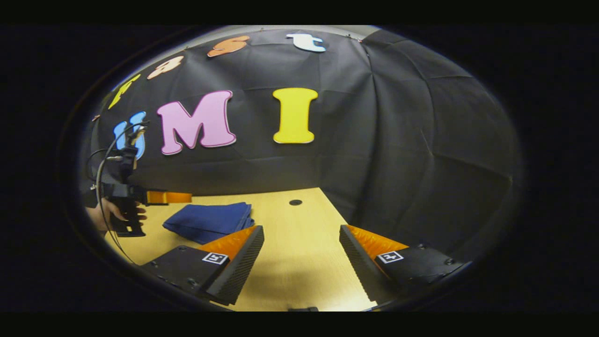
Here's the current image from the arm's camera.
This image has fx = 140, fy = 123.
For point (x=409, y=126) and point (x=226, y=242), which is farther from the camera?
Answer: point (x=409, y=126)
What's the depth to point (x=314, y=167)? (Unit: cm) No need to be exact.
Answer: 59 centimetres
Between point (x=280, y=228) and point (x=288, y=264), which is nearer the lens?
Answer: point (x=288, y=264)
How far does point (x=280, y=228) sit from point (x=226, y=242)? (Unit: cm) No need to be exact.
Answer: 31 centimetres
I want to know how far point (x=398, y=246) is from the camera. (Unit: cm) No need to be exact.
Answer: 7 centimetres
